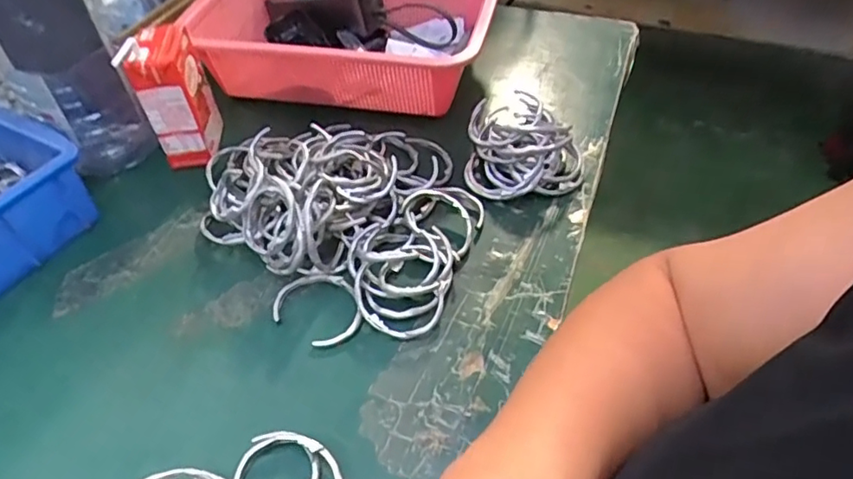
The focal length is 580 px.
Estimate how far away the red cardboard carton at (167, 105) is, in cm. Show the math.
Opposite edges: (138, 32), (210, 157)
Physical size ≈ 12.9 cm
Size in the image = √((210 - 138)² + (157 - 32)²) = 144 px
Depth = focal length × physical size / size in the image = 580 × 12.9 / 144 = 52.0 cm
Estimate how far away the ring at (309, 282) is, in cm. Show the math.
Opposite edges: (272, 313), (362, 313)
Physical size ≈ 6.5 cm
Size in the image = 362 - 272 = 90 px
Depth = focal length × physical size / size in the image = 580 × 6.5 / 90 = 41.9 cm
